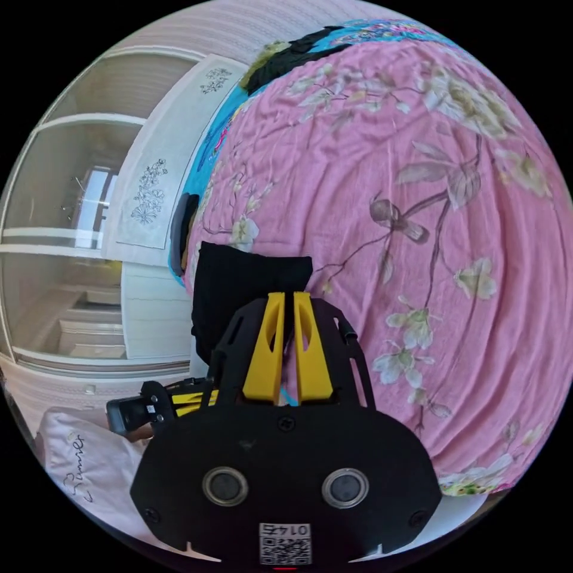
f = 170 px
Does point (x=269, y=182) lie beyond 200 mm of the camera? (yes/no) Yes
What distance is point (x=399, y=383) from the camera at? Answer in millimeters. 140 mm
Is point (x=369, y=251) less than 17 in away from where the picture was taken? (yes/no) Yes
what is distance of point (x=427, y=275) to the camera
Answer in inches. 5.2 in
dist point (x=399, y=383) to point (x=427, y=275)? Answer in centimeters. 11.5 cm
